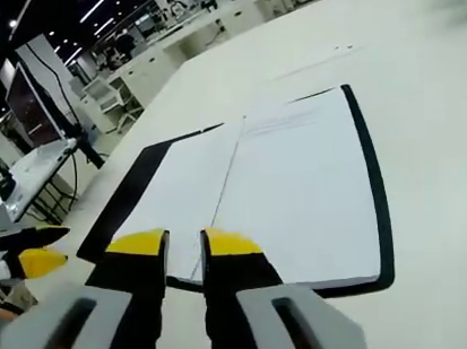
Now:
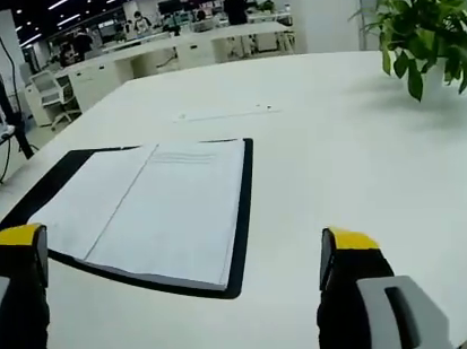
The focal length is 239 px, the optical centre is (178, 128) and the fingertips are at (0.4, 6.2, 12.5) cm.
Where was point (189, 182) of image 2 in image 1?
[299, 149]
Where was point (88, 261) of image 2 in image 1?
[196, 279]
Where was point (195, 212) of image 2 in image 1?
[320, 186]
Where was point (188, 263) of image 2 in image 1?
[331, 256]
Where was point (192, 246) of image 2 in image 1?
[333, 226]
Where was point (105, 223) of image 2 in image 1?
[211, 216]
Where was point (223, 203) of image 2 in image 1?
[348, 165]
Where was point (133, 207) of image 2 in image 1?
[241, 195]
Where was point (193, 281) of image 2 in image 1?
[341, 280]
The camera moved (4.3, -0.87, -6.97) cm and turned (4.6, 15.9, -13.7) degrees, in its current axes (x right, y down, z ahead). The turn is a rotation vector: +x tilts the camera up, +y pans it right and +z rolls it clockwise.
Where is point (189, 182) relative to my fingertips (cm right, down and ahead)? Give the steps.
Same point in image 1: (299, 149)
Lens distortion: too large to triangulate
Depth by eye ≈ 37.5 cm
Right of the camera = (x − centre x) × depth / focal length = (189 − 178) × 37.5 / 239 = 1.7 cm
Down from the camera = (y − centre y) × depth / focal length = (182 − 128) × 37.5 / 239 = 8.5 cm
Offset = (right, down, depth) − fingertips = (1.7, 8.5, 37.5) − (0.4, 6.2, 12.5) = (1.3, 2.3, 25.0) cm
Would the fingertips close on that exact spot? no
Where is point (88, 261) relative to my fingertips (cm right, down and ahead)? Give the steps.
Same point in image 1: (196, 279)
Lens distortion: too large to triangulate
Depth by eye ≈ 26.7 cm
Right of the camera ≈ -12.0 cm
Down from the camera ≈ 17.7 cm
Offset = (right, down, depth) − fingertips = (-12.0, 17.7, 26.7) − (0.4, 6.2, 12.5) = (-12.4, 11.5, 14.2) cm
Would the fingertips close on that exact spot? no
